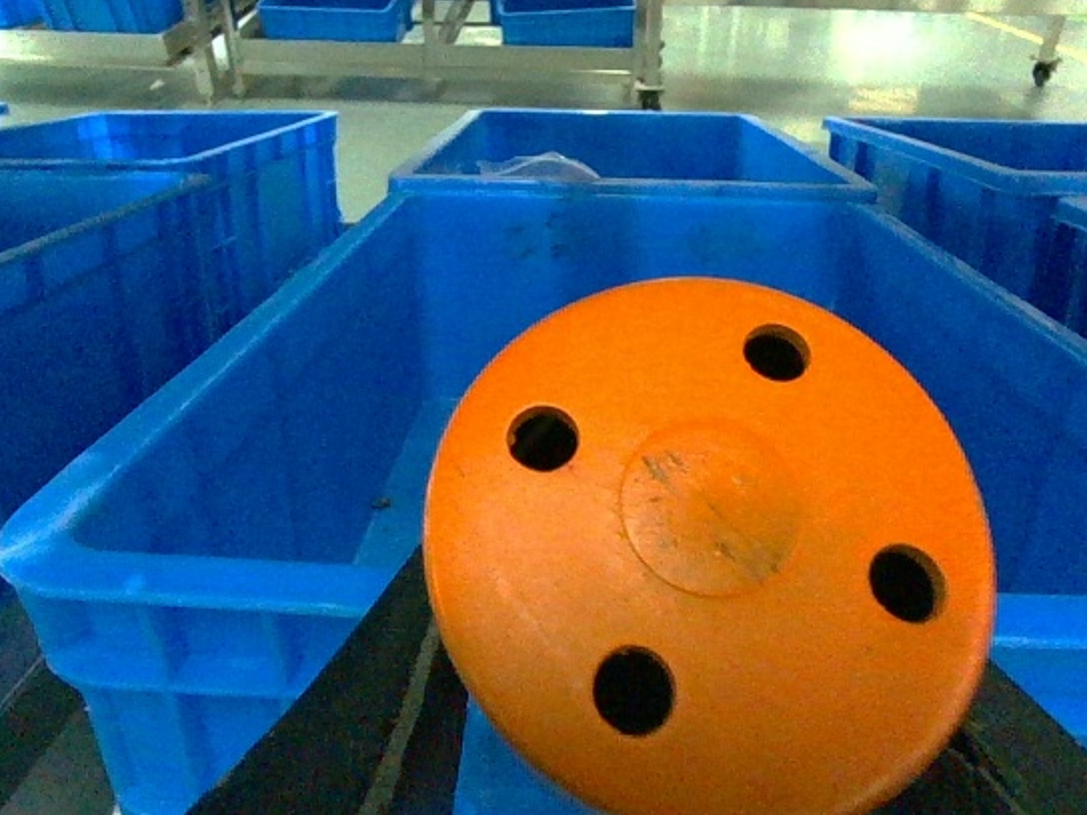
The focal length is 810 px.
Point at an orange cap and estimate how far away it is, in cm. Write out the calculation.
Location: (709, 545)
Edges: (425, 546), (989, 546)
Size in the image = 989 - 425 = 564 px
Real size ≈ 4.6 cm
Depth = focal length * real size / size in the image = 810 * 4.6 / 564 = 6.6 cm
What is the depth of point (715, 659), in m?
0.061
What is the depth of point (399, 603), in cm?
7.2
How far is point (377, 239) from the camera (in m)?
0.454
